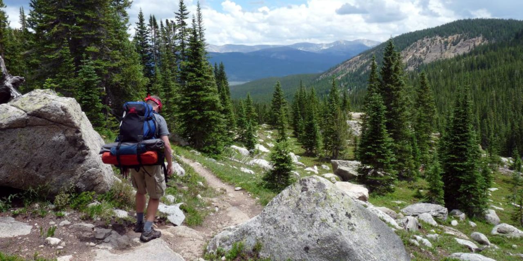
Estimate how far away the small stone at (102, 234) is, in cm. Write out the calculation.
Endpoints: (94, 232), (111, 232)
Real size ~ 37.0 cm
Size in pixels = 111 - 94 = 17 px
Focal length ~ 280 px
Depth = focal length * real size / size in pixels = 280 * 37.0 / 17 = 609.4 cm
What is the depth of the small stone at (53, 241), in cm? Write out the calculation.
Endpoints: (45, 240), (61, 241)
Real size ~ 31.7 cm
Size in pixels = sqrt((61 - 45)**2 + (241 - 240)**2) = 16 px
Depth = focal length * real size / size in pixels = 280 * 31.7 / 16 = 554.8 cm
